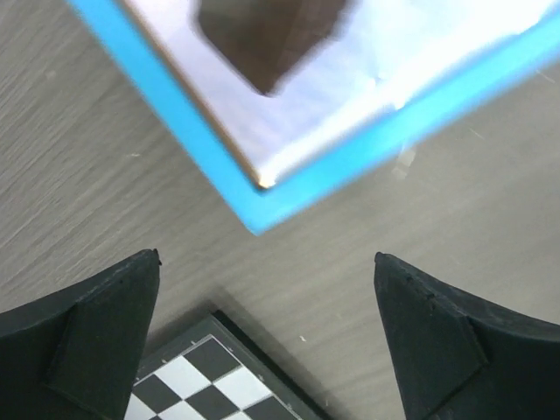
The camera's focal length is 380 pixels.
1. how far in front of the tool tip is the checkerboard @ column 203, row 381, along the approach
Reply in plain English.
The fingertips would draw even with the checkerboard @ column 203, row 381 after a forward move of 0.4 inches.
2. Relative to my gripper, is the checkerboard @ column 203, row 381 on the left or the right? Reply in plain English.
To reach the checkerboard @ column 203, row 381, the hand has to go left.
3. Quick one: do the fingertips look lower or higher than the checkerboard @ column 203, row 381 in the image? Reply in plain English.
The fingertips are higher in the image.
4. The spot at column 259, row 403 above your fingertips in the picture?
No.
